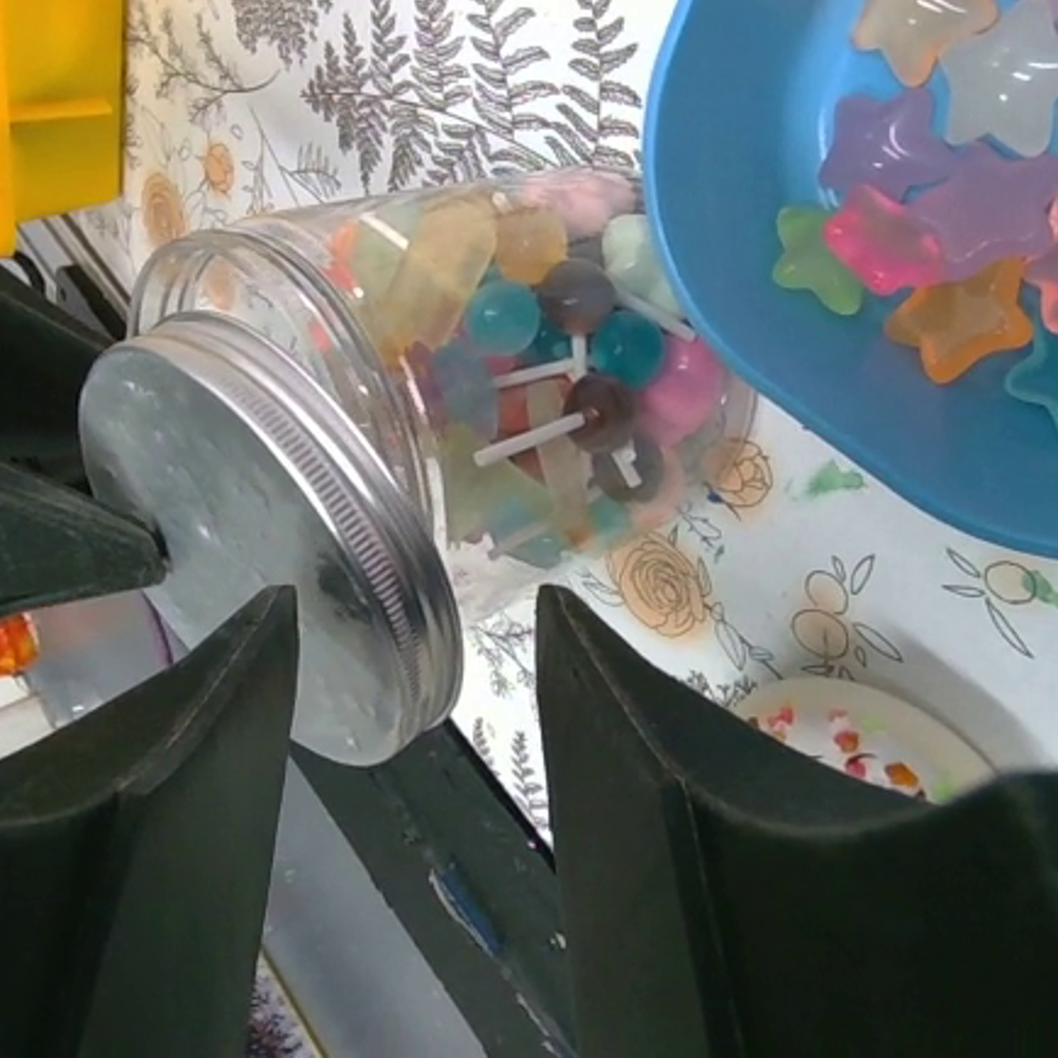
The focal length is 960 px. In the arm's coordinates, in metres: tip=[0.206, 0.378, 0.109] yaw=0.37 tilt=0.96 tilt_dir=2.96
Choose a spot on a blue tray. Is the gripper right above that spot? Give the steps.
Blue tray: pixel (756, 64)
Going straight down, the gripper lands at: (481, 579)
Gap right in the picture ≈ 0.004 m
Gap up in the picture ≈ 0.077 m
Picture right, in the arm's axes = (cos(yaw), sin(yaw)) = (cos(0.37), sin(0.37)) = (0.932, 0.362)
Picture up, in the arm's axes = (-sin(yaw), cos(yaw)) = (-0.362, 0.932)
Move = gap right * picture right + gap up * picture up = 0.004 * (0.932, 0.362) + 0.077 * (-0.362, 0.932) = (-0.024, 0.073) m
Goal = tip + move = (0.206, 0.378) + (-0.024, 0.073) = (0.182, 0.451) m
Distance to move = sqrt((-0.024)^2 + 0.073^2) = 0.077 m
Lined up (within 0.02 m)? 0.077 >= 0.02, so no
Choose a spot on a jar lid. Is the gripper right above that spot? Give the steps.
Jar lid: pixel (215, 442)
Going straight down, the gripper lands at: (481, 579)
Gap right in the picture ≈ -0.025 m
Gap up in the picture ≈ 0.025 m
Picture right, in the arm's axes = (cos(yaw), sin(yaw)) = (cos(0.37), sin(0.37)) = (0.932, 0.362)
Picture up, in the arm's axes = (-sin(yaw), cos(yaw)) = (-0.362, 0.932)
Move = gap right * picture right + gap up * picture up = -0.025 * (0.932, 0.362) + 0.025 * (-0.362, 0.932) = (-0.032, 0.014) m
Goal = tip + move = (0.206, 0.378) + (-0.032, 0.014) = (0.174, 0.392) m
Distance to move = sqrt((-0.032)^2 + 0.014^2) = 0.035 m
Lined up (within 0.02 m)? 0.035 >= 0.02, so no
